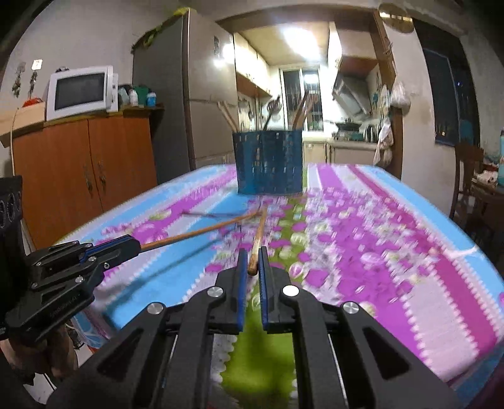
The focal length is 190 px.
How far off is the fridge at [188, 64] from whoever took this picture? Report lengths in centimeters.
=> The fridge at [188, 64] sits 80.9 cm from the camera.
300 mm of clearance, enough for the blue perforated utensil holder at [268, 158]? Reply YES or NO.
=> YES
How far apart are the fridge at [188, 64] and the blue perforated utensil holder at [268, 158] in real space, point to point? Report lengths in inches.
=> The actual distance between the fridge at [188, 64] and the blue perforated utensil holder at [268, 158] is close to 35.9 in.
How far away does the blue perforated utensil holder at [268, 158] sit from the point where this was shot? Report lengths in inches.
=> From the viewpoint of this photo, the blue perforated utensil holder at [268, 158] is 14.7 in away.
